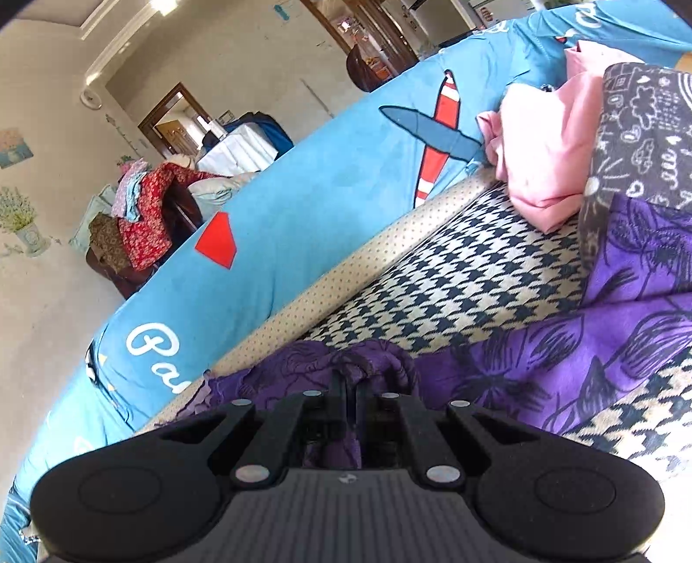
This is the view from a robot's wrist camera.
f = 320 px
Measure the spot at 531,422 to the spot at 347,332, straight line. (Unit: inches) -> 8.3 in
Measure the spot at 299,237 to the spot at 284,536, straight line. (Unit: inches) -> 14.0 in
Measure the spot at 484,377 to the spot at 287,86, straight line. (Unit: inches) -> 153.8 in
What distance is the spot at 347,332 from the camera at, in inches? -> 12.7 in
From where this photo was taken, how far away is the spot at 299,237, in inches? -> 15.0 in
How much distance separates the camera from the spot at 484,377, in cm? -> 17.5 cm
